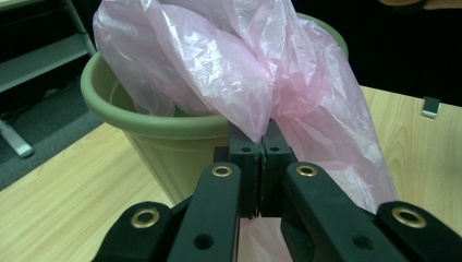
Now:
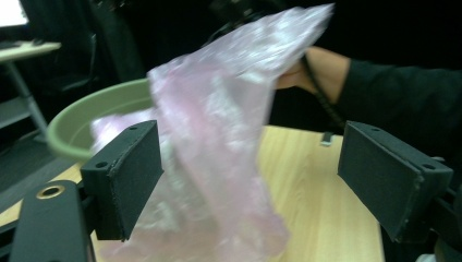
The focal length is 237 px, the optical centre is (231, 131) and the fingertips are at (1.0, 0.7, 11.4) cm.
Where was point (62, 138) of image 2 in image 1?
[98, 93]
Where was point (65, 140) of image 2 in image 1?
[102, 96]
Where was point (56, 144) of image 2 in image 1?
[93, 99]
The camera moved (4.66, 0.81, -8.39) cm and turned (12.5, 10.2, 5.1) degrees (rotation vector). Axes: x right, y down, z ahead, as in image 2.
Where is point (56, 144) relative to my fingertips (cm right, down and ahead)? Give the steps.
Match in image 1: (93, 99)
Lens distortion: small
Corrected for the turn = (93, 99) rotated by (-12.5, -10.2, -5.1) degrees = (29, 166)
Shift in x = 29 − 56 = -27 px
Pixels from centre = 29 − 231 = -202 px
Depth = (focal length × move right − pixels from centre × move ahead) / shift = (237 × 4.66 − (-202) × (-8.39)) / (-27) = (1104.42 − 1694.78) / (-27) = -590.36 / (-27) = 21.9 cm
Right of the camera ≈ -16.3 cm
Down from the camera ≈ 1.3 cm
Offset = (right, down, depth) − fingertips = (-16.3, 1.3, 21.9) − (1.0, 0.7, 11.4) = (-17.3, 0.6, 10.5) cm
Between the fingers? no
